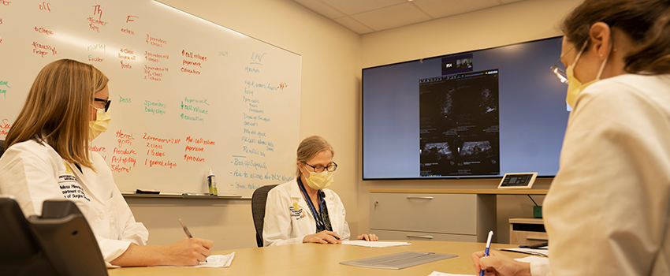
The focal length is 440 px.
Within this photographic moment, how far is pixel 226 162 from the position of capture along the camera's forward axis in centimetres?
320

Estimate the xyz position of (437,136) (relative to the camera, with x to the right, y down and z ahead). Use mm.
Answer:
(950, -18, 4020)

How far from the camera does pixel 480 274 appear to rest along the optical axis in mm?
1085

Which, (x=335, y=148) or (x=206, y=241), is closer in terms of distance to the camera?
(x=206, y=241)

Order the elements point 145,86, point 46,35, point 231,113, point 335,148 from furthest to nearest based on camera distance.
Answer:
point 335,148 → point 231,113 → point 145,86 → point 46,35

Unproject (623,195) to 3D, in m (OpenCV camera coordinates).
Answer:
(0.36, 0.07, 0.54)

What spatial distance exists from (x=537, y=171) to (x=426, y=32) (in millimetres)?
1723

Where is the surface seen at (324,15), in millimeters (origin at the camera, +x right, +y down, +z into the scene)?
(-104, -1203, 4270)

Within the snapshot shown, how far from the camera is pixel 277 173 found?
3656mm

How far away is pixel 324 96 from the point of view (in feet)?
13.9

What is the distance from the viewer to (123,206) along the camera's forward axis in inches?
68.6

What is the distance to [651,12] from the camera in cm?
67

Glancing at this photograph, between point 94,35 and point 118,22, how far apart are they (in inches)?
6.9

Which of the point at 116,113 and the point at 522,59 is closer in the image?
the point at 116,113

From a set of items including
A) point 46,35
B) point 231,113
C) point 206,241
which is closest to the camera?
point 206,241

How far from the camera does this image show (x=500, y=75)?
146 inches

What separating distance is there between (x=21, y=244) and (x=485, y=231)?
11.2 feet

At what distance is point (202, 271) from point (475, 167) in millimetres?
3068

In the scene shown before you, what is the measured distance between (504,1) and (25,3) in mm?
3534

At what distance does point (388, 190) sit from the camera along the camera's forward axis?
12.6 ft

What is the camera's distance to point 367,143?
4477 mm

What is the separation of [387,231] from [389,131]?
1.02 meters

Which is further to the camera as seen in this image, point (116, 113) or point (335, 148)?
point (335, 148)
